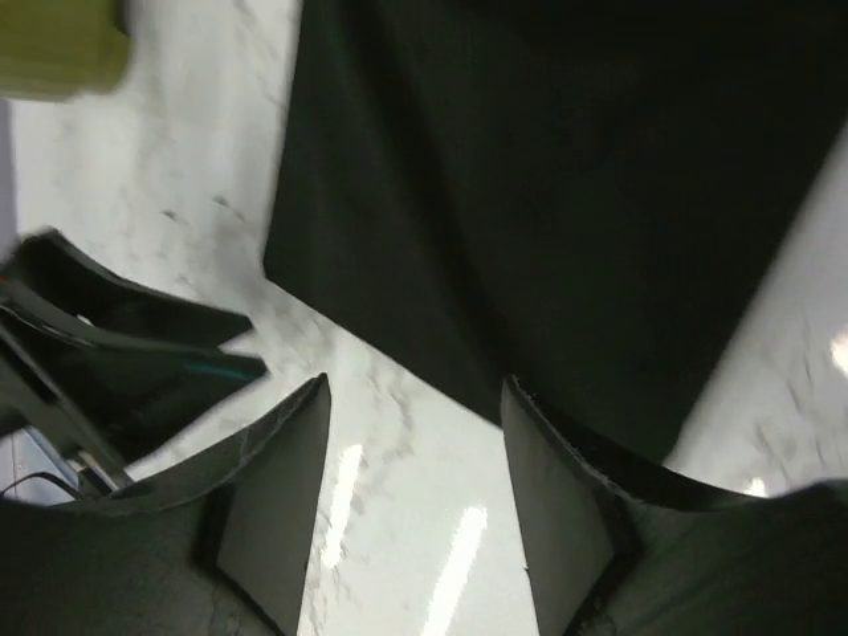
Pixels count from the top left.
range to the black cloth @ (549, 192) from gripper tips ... 100 millimetres.
